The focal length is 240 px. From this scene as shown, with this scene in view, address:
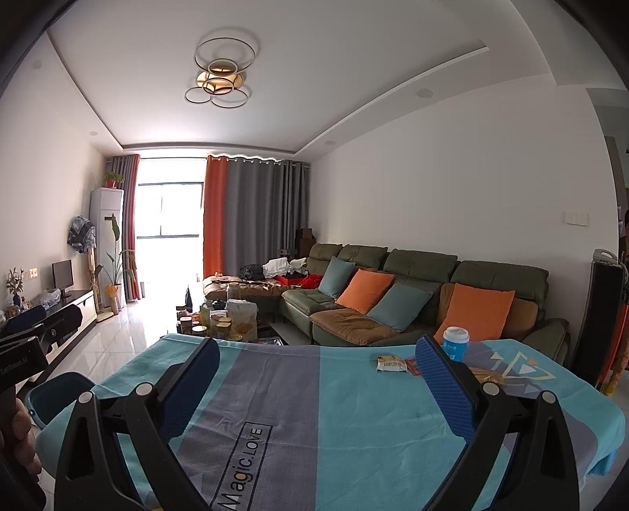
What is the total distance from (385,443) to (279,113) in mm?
2978

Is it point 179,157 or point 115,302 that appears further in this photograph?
point 179,157

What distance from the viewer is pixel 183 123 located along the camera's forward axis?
2.201 metres

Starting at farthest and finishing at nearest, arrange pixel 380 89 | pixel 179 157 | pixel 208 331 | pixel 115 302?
pixel 179 157
pixel 115 302
pixel 380 89
pixel 208 331

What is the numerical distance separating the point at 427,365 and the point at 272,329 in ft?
4.535

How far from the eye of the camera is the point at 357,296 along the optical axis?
6.497 feet

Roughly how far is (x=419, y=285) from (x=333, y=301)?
793 millimetres

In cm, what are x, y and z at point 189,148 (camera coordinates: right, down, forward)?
(-187.4, -182.9, 285.4)

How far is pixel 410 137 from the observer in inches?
79.59

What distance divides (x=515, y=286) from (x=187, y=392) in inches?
61.08

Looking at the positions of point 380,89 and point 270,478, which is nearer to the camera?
point 270,478

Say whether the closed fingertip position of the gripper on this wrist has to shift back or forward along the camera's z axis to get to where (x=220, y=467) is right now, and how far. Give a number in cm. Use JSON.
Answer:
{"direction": "forward", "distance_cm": 5.2}

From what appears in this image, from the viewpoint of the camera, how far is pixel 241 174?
3.524 m

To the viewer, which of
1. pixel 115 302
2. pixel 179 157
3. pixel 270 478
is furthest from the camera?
pixel 179 157

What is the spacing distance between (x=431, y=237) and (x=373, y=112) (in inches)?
58.18

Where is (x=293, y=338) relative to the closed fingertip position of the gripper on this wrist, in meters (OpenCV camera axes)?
(-0.208, 0.533, 1.910)

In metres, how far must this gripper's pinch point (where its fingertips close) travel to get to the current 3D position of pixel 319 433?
0.213

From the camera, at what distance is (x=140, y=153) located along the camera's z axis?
2.598 meters

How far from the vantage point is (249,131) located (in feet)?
9.049

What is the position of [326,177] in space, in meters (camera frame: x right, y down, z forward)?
(0.146, -1.464, 3.504)

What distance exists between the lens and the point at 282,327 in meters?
2.268

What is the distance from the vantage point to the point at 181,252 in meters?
3.474

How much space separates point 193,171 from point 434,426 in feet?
13.792

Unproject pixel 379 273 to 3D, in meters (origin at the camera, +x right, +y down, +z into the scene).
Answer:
(0.525, 0.007, 1.971)

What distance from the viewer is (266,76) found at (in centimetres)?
160.7

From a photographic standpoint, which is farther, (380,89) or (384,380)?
(380,89)

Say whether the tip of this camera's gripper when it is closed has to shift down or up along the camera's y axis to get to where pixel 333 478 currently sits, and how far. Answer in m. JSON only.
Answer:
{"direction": "down", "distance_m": 0.179}
